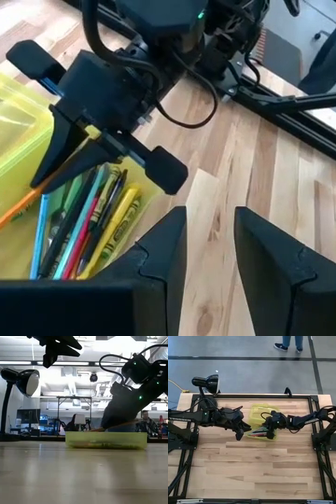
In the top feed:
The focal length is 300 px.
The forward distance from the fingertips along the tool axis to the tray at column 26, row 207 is 7.3 inches.
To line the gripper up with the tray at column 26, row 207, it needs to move 7.0 inches left.
